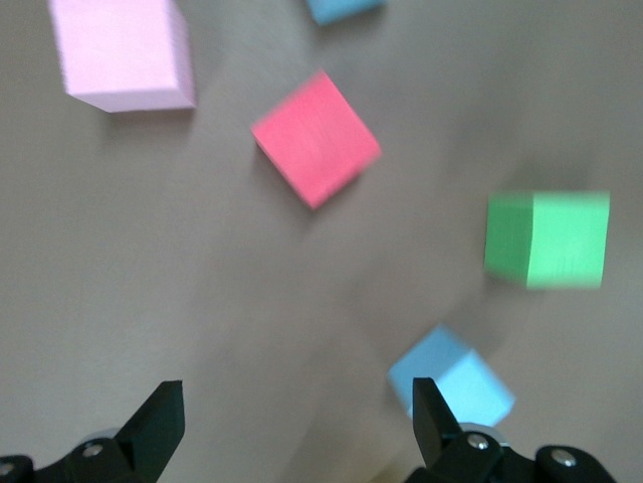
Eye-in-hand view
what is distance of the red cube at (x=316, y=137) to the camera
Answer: 0.247 m
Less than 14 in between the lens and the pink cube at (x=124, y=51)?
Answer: Yes
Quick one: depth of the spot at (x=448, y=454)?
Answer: 0.099 m
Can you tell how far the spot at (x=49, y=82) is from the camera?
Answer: 0.277 m
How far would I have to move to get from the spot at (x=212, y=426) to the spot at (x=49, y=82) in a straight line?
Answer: 0.294 m
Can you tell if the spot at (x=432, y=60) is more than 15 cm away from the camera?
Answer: Yes
